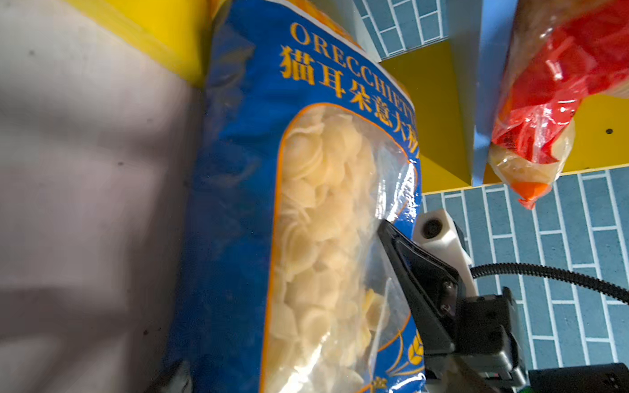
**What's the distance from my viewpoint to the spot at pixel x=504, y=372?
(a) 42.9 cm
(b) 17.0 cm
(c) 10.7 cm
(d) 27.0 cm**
b

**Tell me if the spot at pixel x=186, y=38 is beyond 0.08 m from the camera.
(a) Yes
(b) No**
a

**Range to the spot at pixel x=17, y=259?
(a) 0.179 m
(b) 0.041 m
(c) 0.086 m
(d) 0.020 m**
c

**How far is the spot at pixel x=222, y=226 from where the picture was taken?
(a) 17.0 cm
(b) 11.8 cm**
b

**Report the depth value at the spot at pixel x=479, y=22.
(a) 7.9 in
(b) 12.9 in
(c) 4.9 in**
c

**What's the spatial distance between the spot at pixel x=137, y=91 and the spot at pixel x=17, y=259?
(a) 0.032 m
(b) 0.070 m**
b

